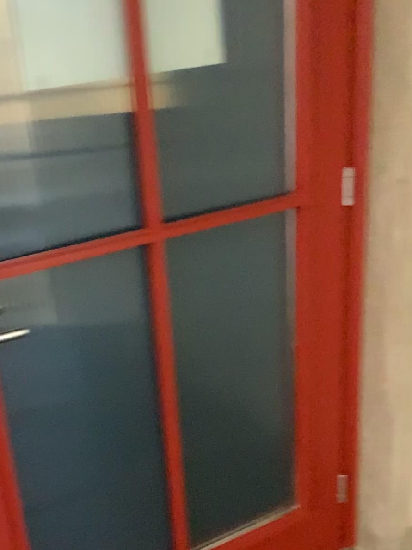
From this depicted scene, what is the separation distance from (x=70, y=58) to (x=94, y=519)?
102cm

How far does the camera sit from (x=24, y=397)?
1500 millimetres

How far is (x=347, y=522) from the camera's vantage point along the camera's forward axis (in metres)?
2.13

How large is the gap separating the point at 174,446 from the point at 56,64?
86cm

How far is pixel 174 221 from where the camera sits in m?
1.58

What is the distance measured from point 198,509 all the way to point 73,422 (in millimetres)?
464

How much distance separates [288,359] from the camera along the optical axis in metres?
1.91

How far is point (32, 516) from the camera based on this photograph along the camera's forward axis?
5.16 ft

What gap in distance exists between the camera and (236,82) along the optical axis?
5.20 feet

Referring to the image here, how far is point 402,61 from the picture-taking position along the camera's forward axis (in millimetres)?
1675

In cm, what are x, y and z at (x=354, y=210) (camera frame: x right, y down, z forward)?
(35, -15, 178)

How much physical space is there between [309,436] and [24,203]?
1.03 meters

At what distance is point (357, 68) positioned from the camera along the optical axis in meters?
1.68

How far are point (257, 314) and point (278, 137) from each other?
43cm

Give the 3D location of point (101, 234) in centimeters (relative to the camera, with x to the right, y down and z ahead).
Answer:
(-21, -8, 148)

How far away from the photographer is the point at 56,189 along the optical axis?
55.8 inches

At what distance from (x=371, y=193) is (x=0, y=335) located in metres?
0.91

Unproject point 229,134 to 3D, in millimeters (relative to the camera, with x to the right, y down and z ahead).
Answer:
(50, -303, 1616)
